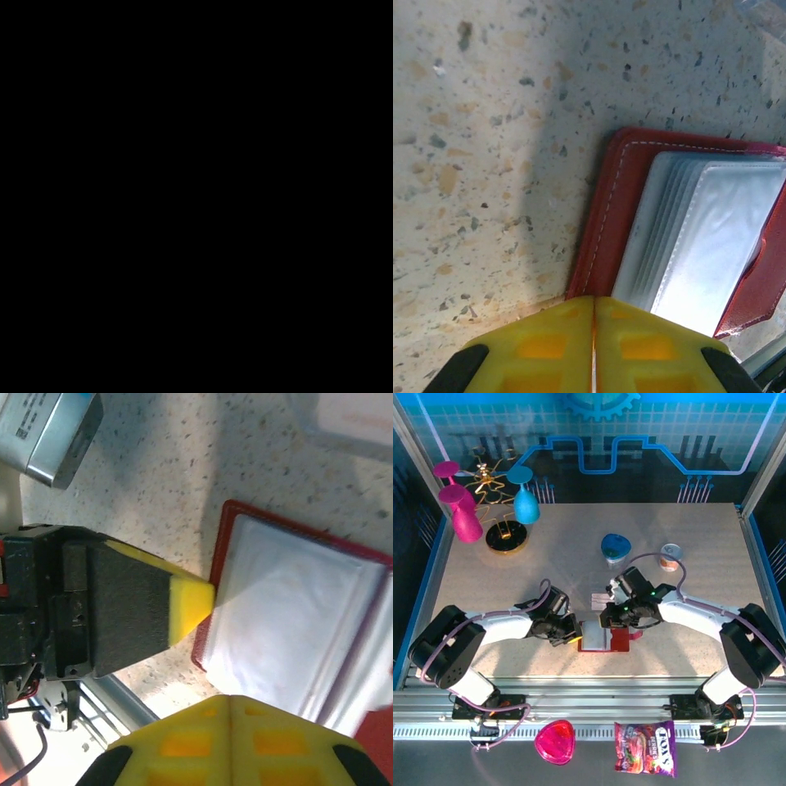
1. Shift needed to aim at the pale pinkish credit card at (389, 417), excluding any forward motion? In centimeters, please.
right 5.7 / up 7.8
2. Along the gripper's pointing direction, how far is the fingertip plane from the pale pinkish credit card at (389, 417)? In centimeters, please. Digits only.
6.2
